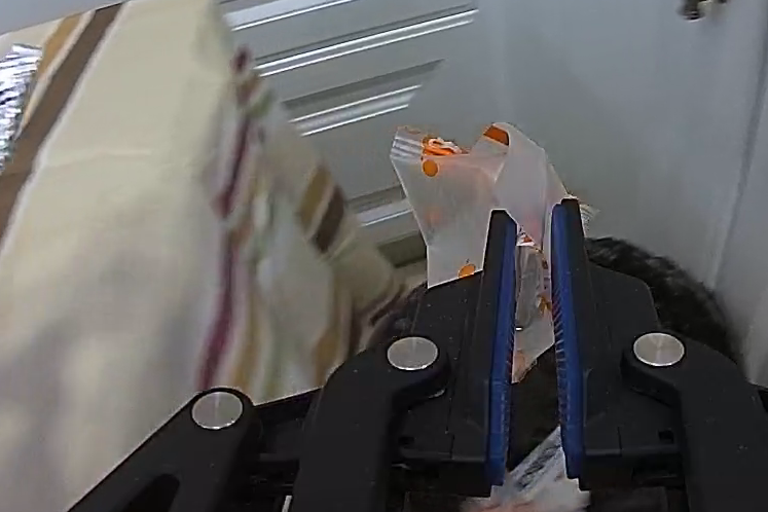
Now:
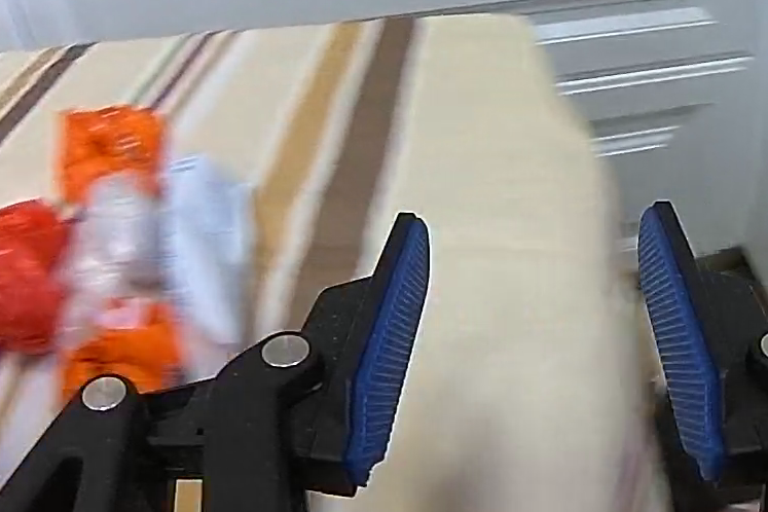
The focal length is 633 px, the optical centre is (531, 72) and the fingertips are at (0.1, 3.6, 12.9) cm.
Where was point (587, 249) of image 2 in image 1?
[184, 153]
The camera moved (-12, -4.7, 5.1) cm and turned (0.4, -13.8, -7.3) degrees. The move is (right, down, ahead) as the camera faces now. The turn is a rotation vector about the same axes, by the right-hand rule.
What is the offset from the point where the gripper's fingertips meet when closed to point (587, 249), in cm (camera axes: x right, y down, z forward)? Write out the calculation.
In image 1: (184, 153)
Lens distortion: too large to triangulate
Depth by eye: about 24.3 cm
Right of the camera: about 2.2 cm
Down from the camera: about 7.0 cm
Offset = (right, down, depth) - fingertips = (2.2, 7.0, 24.3) - (0.1, 3.6, 12.9) = (2.1, 3.4, 11.4) cm
Between the fingers? no
